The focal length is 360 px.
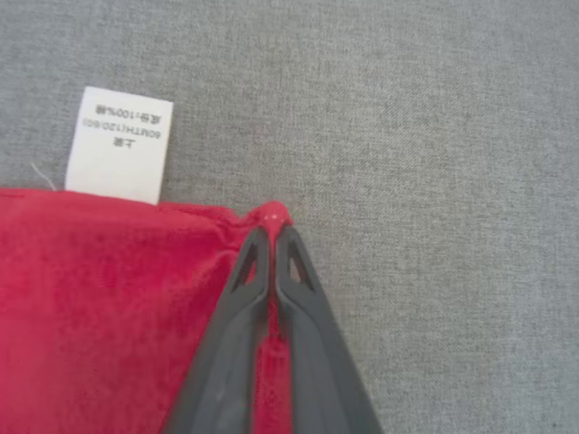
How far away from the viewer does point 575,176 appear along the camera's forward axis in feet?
0.482

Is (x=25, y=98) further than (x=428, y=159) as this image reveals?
No

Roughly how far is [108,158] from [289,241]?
0.064 metres

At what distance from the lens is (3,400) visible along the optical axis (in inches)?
3.86

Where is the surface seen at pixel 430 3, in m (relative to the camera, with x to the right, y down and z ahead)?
(0.059, -0.090, 0.151)

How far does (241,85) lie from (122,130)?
0.042 m

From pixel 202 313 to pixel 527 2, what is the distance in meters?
0.195

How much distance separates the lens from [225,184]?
0.385ft

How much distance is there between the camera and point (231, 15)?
0.131 meters

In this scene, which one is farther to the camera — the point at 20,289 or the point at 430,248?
the point at 430,248

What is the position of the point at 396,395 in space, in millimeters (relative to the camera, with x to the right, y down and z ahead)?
(36, 59, 116)

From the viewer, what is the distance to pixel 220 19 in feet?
0.426

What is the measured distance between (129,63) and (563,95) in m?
0.176

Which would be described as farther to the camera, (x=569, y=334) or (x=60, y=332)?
(x=569, y=334)

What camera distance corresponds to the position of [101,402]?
0.102 metres

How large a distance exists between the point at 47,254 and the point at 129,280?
0.083 ft

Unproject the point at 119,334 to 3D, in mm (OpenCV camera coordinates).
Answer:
(-52, 36, 107)

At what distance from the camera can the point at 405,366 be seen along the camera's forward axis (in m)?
0.118

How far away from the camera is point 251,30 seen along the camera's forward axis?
13.1 centimetres

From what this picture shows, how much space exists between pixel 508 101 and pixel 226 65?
0.114m

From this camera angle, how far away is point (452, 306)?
0.125 m
